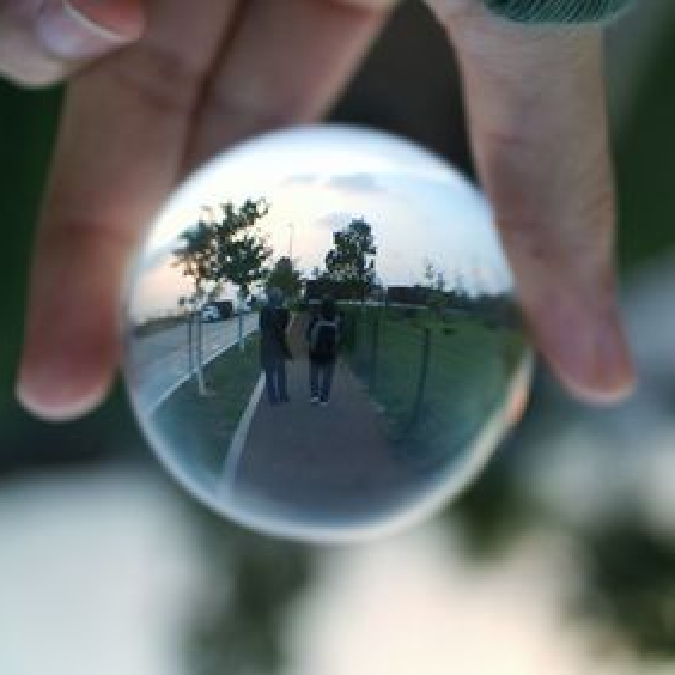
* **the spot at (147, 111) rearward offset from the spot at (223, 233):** 4.1 in
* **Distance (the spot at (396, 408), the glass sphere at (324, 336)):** 0.8 in
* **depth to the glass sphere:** 13.5 in
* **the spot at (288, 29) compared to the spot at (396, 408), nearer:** the spot at (396, 408)
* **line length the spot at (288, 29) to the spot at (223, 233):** 5.1 in
